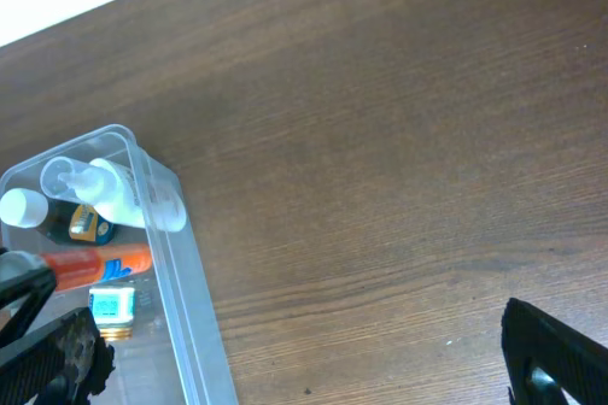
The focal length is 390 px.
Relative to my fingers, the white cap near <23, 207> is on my left.
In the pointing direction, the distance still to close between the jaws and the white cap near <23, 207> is 19.9 cm.
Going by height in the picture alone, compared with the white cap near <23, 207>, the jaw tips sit lower.
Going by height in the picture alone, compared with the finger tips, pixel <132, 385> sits lower.
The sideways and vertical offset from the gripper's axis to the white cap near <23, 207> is 20.7 cm to the left and 7.2 cm down.
